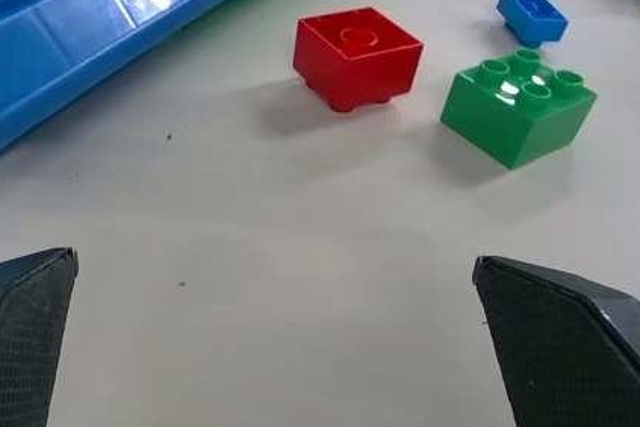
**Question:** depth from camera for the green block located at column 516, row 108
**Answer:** The camera sees the green block located at column 516, row 108 at a depth of 18.6cm.

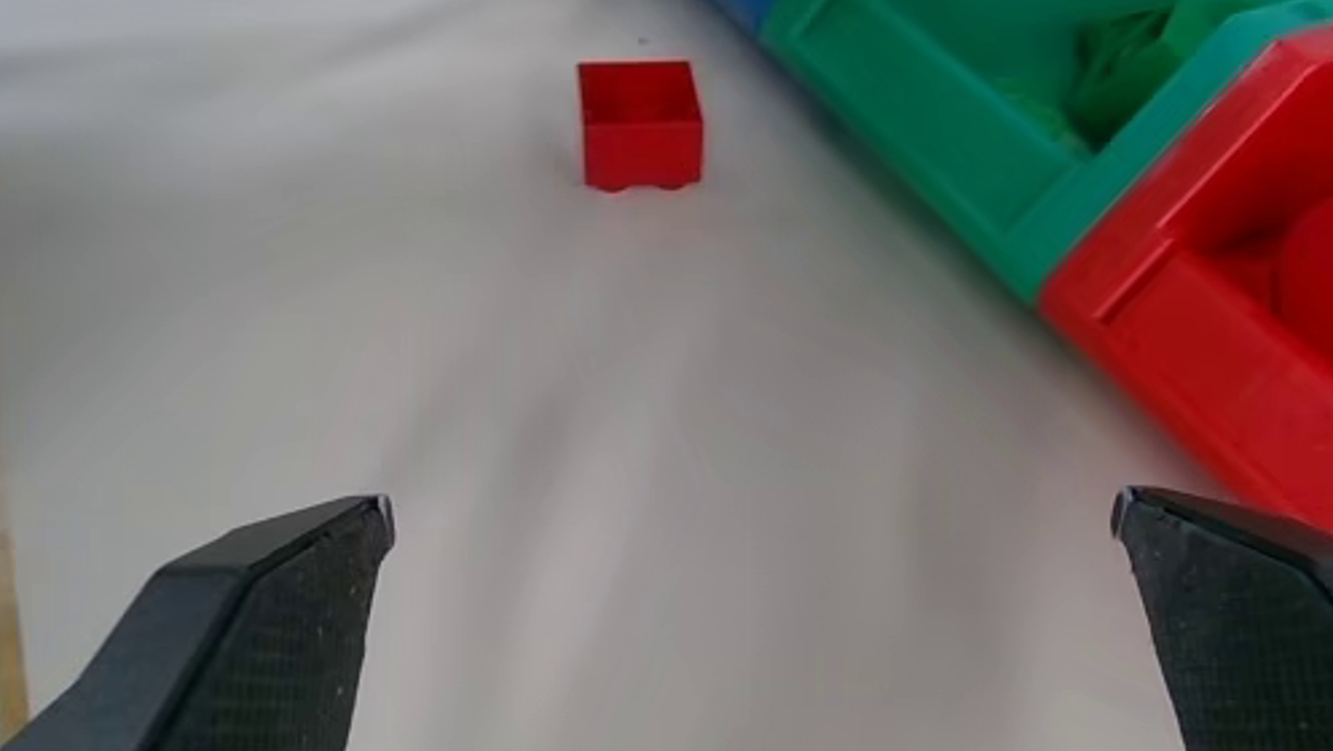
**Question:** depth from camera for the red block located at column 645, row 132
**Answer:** The camera sees the red block located at column 645, row 132 at a depth of 27.2cm.

